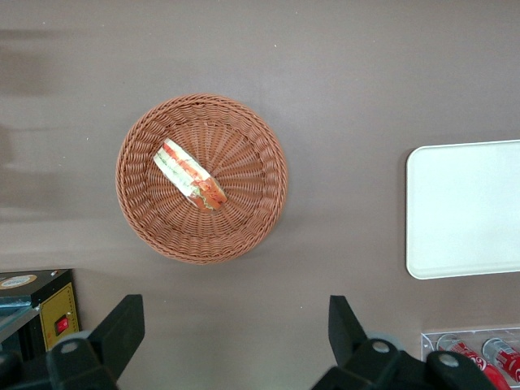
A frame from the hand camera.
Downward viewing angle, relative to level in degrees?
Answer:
roughly 82°
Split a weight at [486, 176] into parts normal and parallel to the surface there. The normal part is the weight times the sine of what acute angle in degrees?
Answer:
roughly 90°
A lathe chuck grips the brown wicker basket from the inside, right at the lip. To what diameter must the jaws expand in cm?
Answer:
roughly 27 cm
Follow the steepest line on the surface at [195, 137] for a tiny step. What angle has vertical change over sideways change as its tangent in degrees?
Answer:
roughly 1°
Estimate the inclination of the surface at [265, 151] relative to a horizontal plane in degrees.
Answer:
roughly 53°
